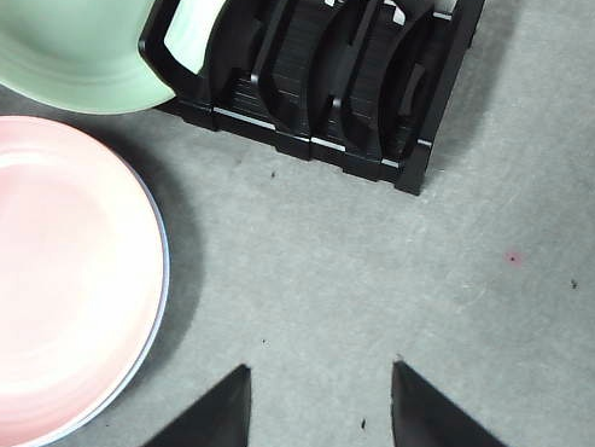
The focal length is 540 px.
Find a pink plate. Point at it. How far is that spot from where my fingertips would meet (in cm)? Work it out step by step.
Where the fingertips would meet: pixel (323, 381), depth ≈ 12.3 cm
Pink plate: pixel (31, 289), depth ≈ 34.8 cm
Forward = object depth - fingertip depth = 34.8 - 12.3 = 22.5 cm
Right of the fingertips ≈ -18.3 cm
Down from the fingertips ≈ -0.5 cm
Straight-line distance = sqrt(forward^2 + right^2 + down^2) = sqrt(22.5^2 + (-18.3)^2 + (-0.5)^2) = 29.0 cm
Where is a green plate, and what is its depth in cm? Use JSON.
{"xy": [57, 35], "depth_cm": 31.9}
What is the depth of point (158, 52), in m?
0.308
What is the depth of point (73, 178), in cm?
35.7
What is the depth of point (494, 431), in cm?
31.5
